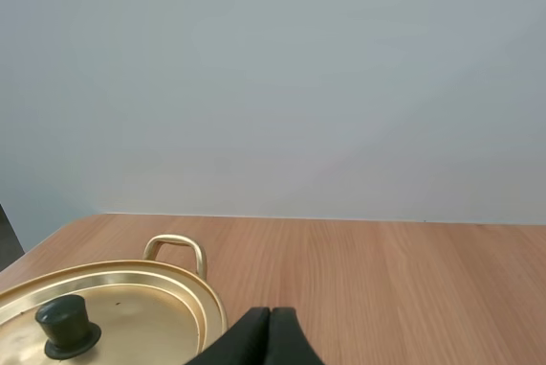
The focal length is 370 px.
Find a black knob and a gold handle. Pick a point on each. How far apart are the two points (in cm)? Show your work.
Black knob: pixel (62, 318), depth ≈ 18.6 cm
Gold handle: pixel (177, 239), depth ≈ 28.1 cm
Offset across the image ≈ 4.4 cm
Depth offset = 28.1 - 18.6 = 9.5 cm
Total distance = √(offset across the image² + depth offset²) = √(4.4² + 9.5²) = 10.5 cm
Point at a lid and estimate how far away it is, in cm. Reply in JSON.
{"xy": [94, 330], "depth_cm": 20.7}
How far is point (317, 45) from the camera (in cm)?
40.3
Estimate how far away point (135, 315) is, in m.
0.227
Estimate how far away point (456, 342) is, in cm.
31.1
